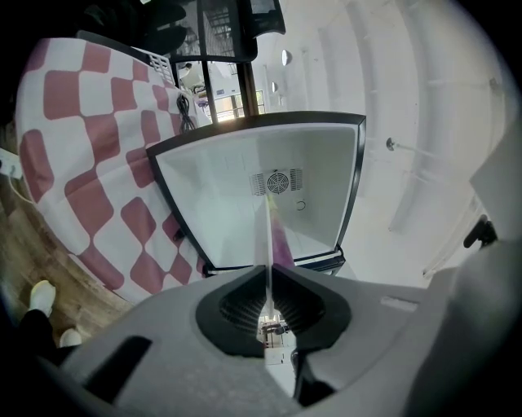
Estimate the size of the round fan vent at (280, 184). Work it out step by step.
True size ~ 8.8 cm
Opposite edges: (268, 178), (287, 188)
Size in the image = sqrt((287 - 268)**2 + (188 - 178)**2) = 21 px
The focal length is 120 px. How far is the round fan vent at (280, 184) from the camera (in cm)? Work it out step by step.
Distance from the camera = focal length * true size / size in the image = 120 * 8.8 / 21 = 50.3 cm
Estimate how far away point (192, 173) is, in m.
0.34
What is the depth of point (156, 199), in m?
0.25
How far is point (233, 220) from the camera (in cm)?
56.1
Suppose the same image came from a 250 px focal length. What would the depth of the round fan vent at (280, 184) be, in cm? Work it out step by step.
Distance from the camera = focal length * true size / size in the image = 250 * 8.8 / 21 = 104.8 cm
